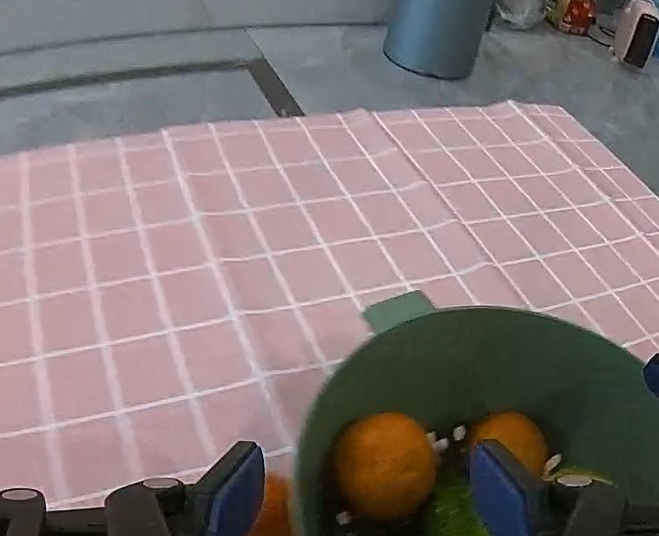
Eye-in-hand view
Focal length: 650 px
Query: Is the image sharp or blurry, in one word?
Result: Blurry
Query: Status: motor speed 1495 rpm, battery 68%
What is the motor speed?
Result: 1495 rpm
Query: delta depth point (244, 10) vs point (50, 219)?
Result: 121.2 centimeters.
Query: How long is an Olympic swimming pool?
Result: 50 metres
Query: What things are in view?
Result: A pink checked cloth, a green container, round orange items, something fuzzy and green, gripper fingers and a blue-grey cylinder on the floor.
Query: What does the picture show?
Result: A gripper's dark fingers are over a green container holding round orange items, on a table with a checked cloth.
